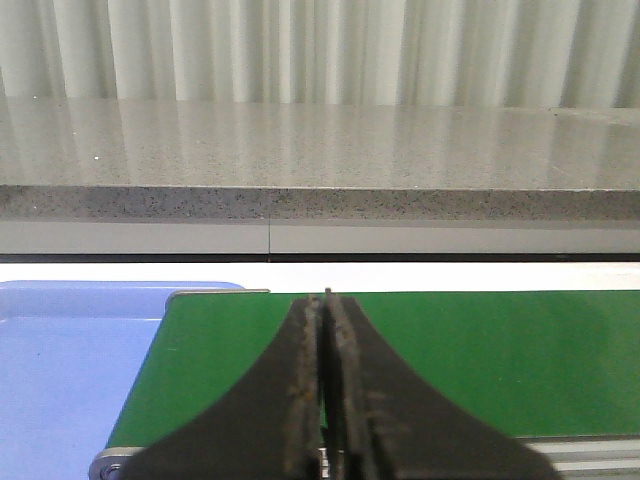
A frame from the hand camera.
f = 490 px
Query: What's the distance to pixel [142, 27] from the camera position?
Result: 1067 mm
Query: Give me the range from the camera to pixel [401, 426].
Result: 64 mm
Query: Please report the distance between the lens and pixel [53, 341].
Result: 437 mm
Query: Hey, which is nearer the camera, pixel [417, 234] or pixel [328, 103]?
Result: pixel [417, 234]
